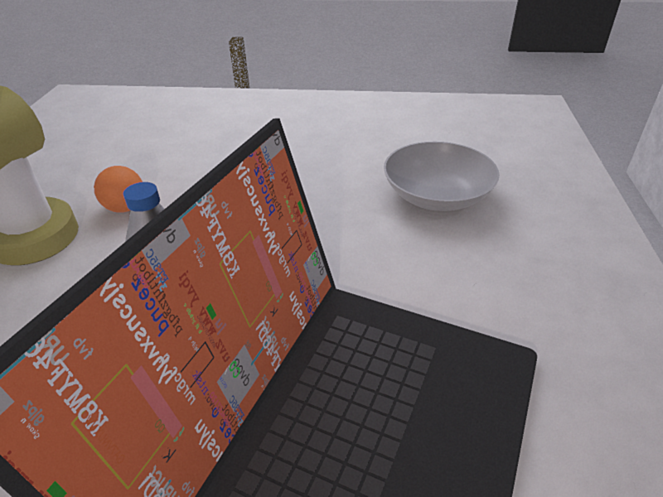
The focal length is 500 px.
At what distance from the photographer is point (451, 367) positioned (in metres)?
0.50

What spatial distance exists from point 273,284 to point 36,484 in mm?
245

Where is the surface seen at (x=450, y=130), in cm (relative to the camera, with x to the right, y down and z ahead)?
(21.5, -21.3, 91.1)

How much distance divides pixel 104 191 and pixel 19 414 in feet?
1.53

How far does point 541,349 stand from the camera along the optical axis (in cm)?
53.1

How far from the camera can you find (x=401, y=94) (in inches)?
40.70

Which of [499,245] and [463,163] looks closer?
[499,245]

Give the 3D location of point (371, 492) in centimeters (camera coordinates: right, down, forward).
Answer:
(3.3, 19.8, 40.9)

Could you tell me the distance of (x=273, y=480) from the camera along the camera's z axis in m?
0.42

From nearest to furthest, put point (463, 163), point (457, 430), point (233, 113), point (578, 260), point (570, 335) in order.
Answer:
1. point (457, 430)
2. point (570, 335)
3. point (578, 260)
4. point (463, 163)
5. point (233, 113)

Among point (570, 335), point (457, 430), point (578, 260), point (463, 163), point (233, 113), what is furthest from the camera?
point (233, 113)

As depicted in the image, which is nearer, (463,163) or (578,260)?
(578,260)

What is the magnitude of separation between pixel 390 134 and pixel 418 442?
59.5 centimetres

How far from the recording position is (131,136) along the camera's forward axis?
3.011 feet

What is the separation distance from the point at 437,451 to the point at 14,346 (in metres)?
0.33

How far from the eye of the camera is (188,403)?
1.282 ft

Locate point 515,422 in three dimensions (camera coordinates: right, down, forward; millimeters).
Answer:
(166, 157, 454)

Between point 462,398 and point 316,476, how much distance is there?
155 mm

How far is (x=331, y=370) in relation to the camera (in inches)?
19.70

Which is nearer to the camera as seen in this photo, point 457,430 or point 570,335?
point 457,430

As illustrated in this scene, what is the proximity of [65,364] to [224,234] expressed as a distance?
158 millimetres

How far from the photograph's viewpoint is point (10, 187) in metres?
0.61

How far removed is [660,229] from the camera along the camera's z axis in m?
1.91
